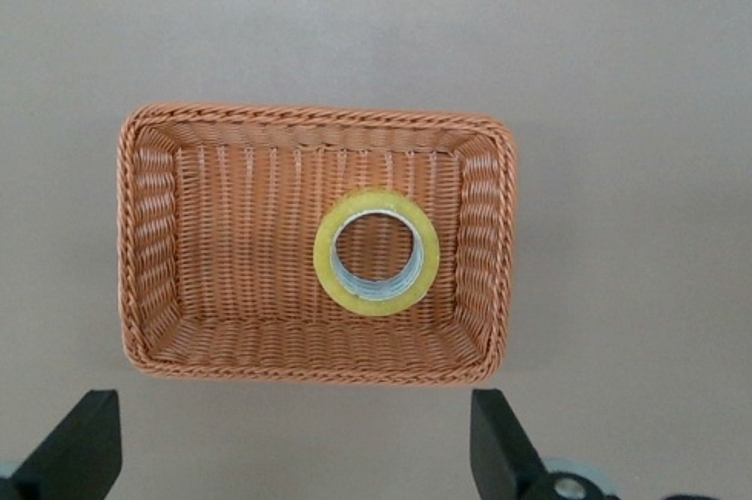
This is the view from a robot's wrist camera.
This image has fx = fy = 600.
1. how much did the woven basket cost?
i can't tell what the basket cost from a photo.
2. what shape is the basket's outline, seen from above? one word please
rectangular
3. End effector frame, image vertical: up or down toward the basket @ <315, 115>?
Up.
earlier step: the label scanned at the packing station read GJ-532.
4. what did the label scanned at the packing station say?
the label read GJ-532.
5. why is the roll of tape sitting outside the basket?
it's actually inside the basket
